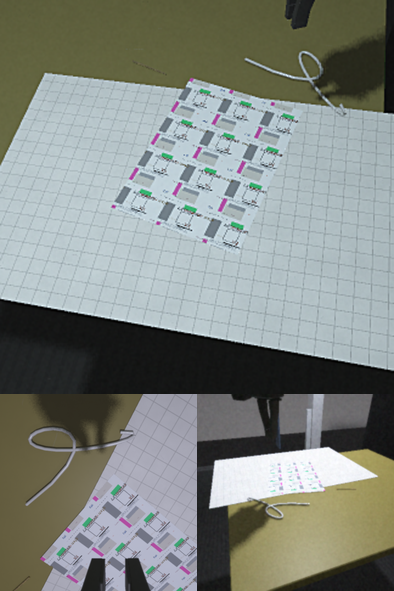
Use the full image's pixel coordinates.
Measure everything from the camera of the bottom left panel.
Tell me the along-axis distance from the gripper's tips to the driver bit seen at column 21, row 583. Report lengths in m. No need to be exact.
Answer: about 0.20 m
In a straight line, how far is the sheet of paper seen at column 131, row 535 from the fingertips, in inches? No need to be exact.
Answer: about 8 in
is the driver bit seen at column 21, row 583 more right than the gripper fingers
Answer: no
